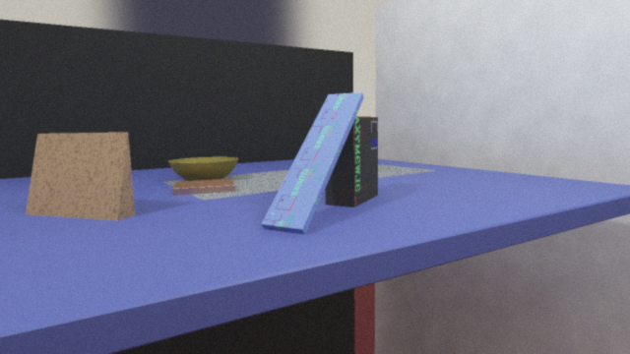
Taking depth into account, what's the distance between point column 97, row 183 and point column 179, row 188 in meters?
0.157
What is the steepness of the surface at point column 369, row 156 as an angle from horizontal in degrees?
90
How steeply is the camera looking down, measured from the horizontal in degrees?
8
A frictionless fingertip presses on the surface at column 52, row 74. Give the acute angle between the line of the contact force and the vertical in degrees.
90
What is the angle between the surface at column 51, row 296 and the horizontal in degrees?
0
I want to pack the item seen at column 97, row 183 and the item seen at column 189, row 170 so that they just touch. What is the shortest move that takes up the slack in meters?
0.231
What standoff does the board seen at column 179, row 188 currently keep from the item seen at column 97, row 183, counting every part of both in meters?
0.130
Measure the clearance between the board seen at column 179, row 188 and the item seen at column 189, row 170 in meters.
0.026
